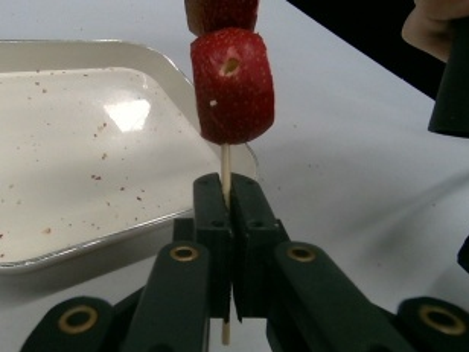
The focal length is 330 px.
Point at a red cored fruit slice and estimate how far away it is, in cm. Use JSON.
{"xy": [227, 19], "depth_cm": 8.8}
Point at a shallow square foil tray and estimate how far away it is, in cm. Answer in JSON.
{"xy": [61, 151], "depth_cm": 16.9}
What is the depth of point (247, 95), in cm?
8.1
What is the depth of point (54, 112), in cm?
18.8
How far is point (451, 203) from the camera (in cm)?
24.0
